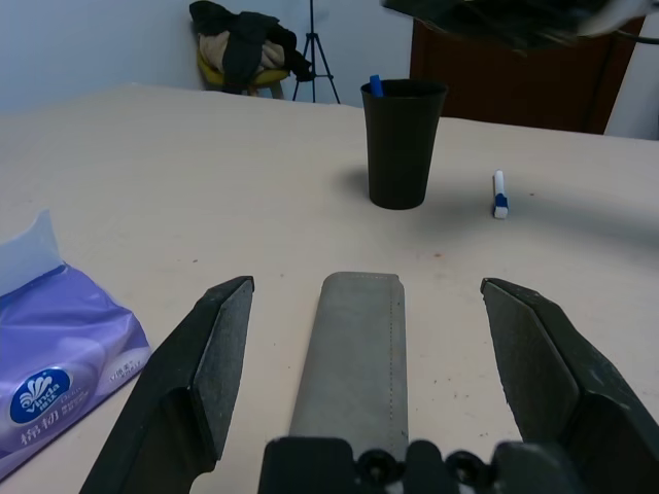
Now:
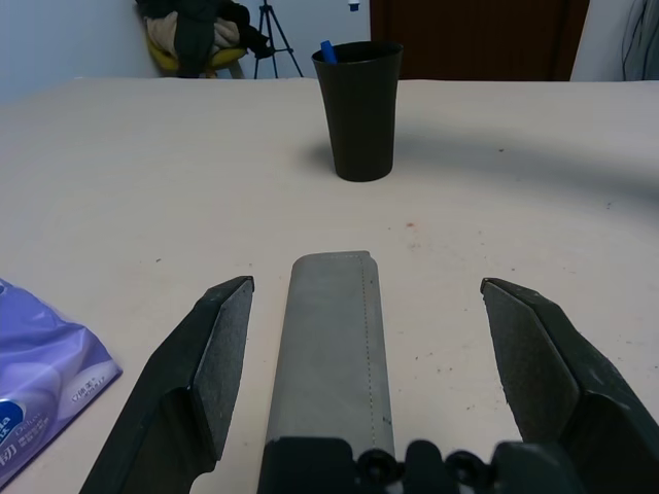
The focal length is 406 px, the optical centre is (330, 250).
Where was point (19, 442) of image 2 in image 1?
[61, 409]
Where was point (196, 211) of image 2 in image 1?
[234, 219]
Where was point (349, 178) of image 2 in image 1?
[383, 205]
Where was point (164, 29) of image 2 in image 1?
[215, 46]
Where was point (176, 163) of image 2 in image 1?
[218, 172]
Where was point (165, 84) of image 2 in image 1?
[212, 99]
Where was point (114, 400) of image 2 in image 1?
hidden
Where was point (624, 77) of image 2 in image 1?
[656, 137]
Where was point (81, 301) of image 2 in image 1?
[122, 290]
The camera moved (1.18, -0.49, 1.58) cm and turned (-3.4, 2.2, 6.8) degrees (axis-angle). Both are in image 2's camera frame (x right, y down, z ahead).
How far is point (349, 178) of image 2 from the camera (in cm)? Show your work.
Same point in image 1: (383, 205)
Lens distortion: small
Without the rotation = (383, 205) rotated by (3.4, -2.2, -6.8) degrees = (360, 176)
Parallax in x = 360 - 349 = 11 px
Pixels from centre = 360 - 330 = 30 px
Depth = (focal length * move right - pixels from centre * move ahead) / parallax = (406 * 1.18 - 30 * 1.58) / 11 = (479.08 - 47.4) / 11 = 431.68 / 11 = 39.2 cm
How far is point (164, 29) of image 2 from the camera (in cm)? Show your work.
Same point in image 1: (215, 46)
Lens distortion: small
Without the rotation = (215, 46) rotated by (3.4, -2.2, -6.8) degrees = (168, 29)
Parallax in x = 168 - 164 = 4 px, too small to triangulate
Depth by eye ≈ 141.4 cm
